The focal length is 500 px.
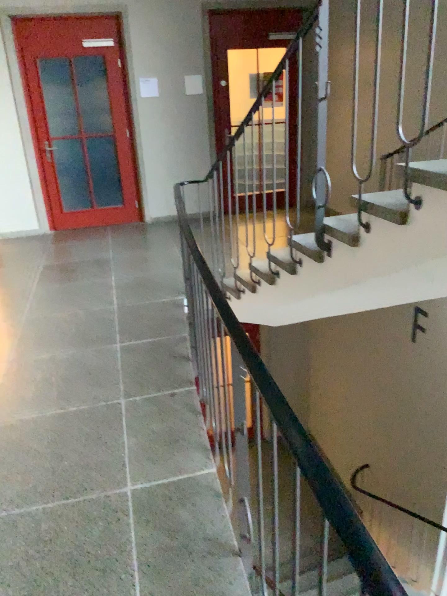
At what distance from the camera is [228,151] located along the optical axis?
3.24m

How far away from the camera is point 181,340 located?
3.42m

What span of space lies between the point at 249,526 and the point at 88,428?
1128mm

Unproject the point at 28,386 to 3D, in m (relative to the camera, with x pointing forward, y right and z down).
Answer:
(2.92, -1.15, 0.56)

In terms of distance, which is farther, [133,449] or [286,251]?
[286,251]

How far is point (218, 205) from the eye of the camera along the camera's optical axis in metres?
3.55

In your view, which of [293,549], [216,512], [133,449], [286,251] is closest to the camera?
[293,549]

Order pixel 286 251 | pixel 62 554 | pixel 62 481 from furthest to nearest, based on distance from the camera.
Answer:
1. pixel 286 251
2. pixel 62 481
3. pixel 62 554

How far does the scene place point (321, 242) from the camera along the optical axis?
2395mm

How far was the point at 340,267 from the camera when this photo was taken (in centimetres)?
235

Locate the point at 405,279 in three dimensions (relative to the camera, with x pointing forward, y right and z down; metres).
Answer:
(2.07, 0.76, -0.05)

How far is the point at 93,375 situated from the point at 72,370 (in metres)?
0.16

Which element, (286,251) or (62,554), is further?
(286,251)

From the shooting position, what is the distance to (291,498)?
1.27 m

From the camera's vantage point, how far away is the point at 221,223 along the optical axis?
12.0 ft

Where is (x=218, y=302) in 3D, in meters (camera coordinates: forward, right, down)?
(2.05, -0.02, 0.05)

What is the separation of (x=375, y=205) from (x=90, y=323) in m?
2.44

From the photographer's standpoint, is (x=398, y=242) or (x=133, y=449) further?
(x=133, y=449)

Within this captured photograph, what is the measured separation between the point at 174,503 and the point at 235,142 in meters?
2.14

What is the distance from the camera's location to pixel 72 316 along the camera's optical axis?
382cm

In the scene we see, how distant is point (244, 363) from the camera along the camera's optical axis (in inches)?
56.6

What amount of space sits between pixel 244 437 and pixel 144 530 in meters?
0.63

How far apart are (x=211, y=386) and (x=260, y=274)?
4.03 ft
